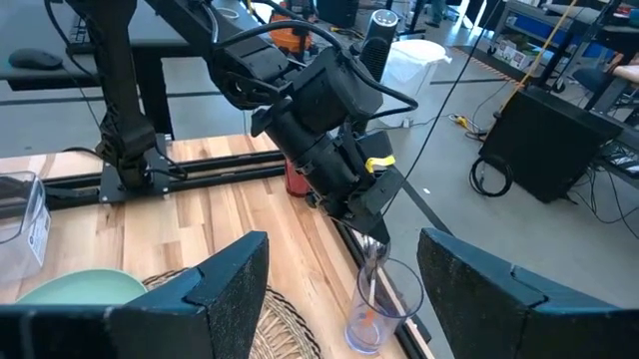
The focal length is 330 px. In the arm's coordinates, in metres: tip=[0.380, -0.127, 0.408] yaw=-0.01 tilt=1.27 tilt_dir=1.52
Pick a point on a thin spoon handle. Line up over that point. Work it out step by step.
Thin spoon handle: pixel (371, 261)
Going straight down, the gripper lands: below the picture
Gap right in the picture ≈ 0.097 m
Gap up in the picture ≈ 0.206 m
Picture right, in the arm's axes = (cos(yaw), sin(yaw)) = (cos(-0.01), sin(-0.01)) = (1.000, -0.010)
Picture up, in the arm's axes = (-sin(yaw), cos(yaw)) = (0.010, 1.000)
Move = gap right · picture right + gap up · picture up = 0.097 · (1.000, -0.010) + 0.206 · (0.010, 1.000) = (0.099, 0.205) m
Goal = tip + move = (0.380, -0.127) + (0.099, 0.205) = (0.479, 0.078) m
Distance to move = √(0.099² + 0.205²) = 0.228 m
Lined up before the move (within 0.02 m)? 0.228 ≥ 0.02, so no
